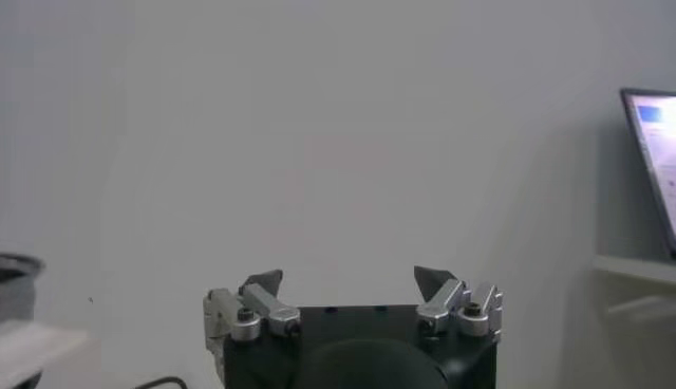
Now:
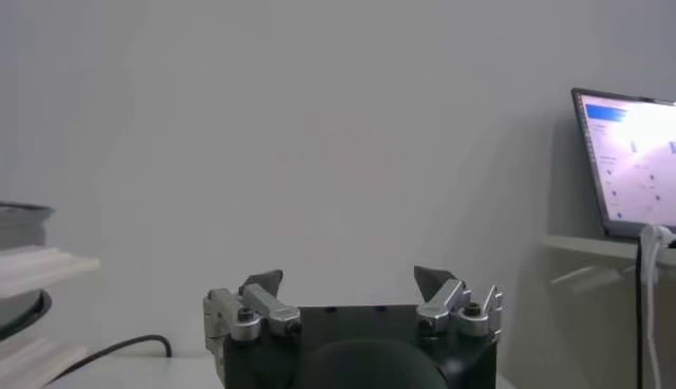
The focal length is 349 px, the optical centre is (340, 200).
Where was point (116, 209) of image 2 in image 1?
[128, 243]
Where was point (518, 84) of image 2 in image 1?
[556, 88]
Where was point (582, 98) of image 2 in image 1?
[633, 100]
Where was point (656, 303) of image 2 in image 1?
out of view
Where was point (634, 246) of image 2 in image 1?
out of view
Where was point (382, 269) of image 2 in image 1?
[413, 298]
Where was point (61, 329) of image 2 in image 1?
[75, 371]
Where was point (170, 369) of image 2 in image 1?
out of view
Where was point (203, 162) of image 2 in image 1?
[216, 190]
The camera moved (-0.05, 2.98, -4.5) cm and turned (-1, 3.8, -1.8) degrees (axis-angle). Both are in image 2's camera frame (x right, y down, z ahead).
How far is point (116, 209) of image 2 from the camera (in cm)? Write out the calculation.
Same point in image 1: (128, 243)
Lens distortion: small
Corrected for the turn = (128, 243) rotated by (1, -3.8, 1.8) degrees = (94, 231)
Disparity in x = 94 - 116 = -22 px
Pixels from centre = 94 - 340 = -246 px
Depth = (focal length × move right - pixels from centre × move ahead) / disparity = (349 × (-0.05) - (-246) × (-4.5)) / (-22) = (-17.45 - 1107) / (-22) = -1124.45 / (-22) = 51.1 cm
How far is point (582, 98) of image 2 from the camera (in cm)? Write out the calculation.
Same point in image 1: (633, 100)
Lens distortion: small
Corrected for the turn = (633, 100) rotated by (1, -3.8, 1.8) degrees = (600, 107)
Disparity in x = 600 - 582 = 18 px
Pixels from centre = 600 - 340 = 260 px
Depth = (focal length × move right - pixels from centre × move ahead) / disparity = (349 × (-0.05) - 260 × (-4.5)) / 18 = (-17.45 - (-1170)) / 18 = 1152.55 / 18 = 64.0 cm
